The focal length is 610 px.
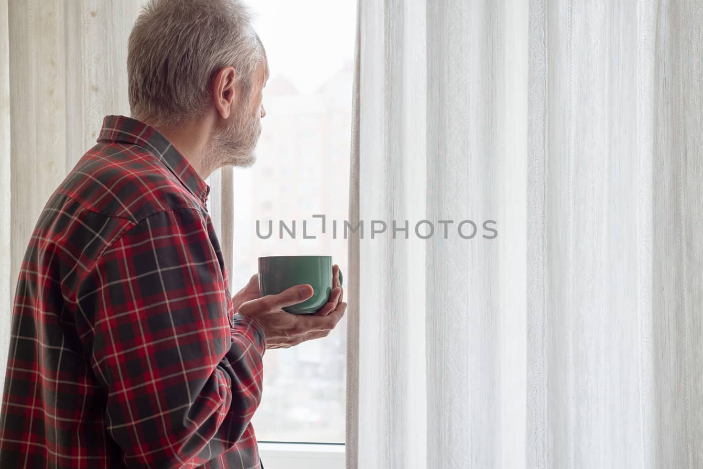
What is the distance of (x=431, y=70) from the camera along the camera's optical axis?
1235mm

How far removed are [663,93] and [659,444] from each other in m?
0.69

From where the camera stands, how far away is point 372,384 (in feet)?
4.09

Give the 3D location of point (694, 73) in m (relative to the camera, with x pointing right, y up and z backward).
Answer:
(0.68, 0.32, -1.18)

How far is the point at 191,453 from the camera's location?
61 centimetres

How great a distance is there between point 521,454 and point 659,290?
43cm

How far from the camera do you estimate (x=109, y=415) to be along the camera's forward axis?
595 mm

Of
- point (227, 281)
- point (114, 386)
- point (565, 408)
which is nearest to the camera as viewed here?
point (114, 386)

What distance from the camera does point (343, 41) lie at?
1447 millimetres

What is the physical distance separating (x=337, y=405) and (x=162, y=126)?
2.96 feet

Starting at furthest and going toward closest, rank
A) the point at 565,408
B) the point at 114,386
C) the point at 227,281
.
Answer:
the point at 565,408
the point at 227,281
the point at 114,386

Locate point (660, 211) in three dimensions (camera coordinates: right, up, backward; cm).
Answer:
(61, 5, -118)

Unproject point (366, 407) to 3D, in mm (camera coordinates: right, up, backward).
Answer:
(32, -354, -1246)

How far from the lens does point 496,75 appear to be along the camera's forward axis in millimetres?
1231

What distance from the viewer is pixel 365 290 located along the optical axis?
4.10 ft

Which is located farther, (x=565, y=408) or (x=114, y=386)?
(x=565, y=408)

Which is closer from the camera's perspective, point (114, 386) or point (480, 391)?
point (114, 386)

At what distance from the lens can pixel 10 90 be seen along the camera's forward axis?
1357mm

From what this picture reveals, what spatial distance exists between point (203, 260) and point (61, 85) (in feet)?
3.13

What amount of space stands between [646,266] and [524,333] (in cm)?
28

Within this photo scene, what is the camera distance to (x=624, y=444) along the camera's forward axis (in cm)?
119

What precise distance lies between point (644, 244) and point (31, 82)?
1.35 m

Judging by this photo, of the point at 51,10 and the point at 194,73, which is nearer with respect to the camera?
the point at 194,73
